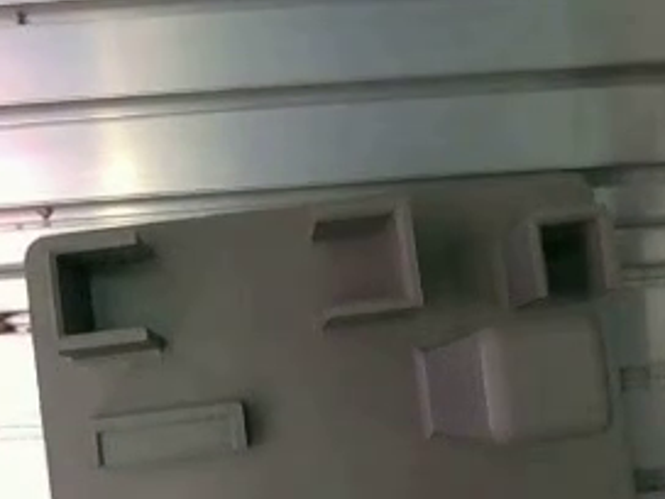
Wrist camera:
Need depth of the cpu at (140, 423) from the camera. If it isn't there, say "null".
null
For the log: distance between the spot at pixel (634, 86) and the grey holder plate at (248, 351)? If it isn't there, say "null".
7.2 in
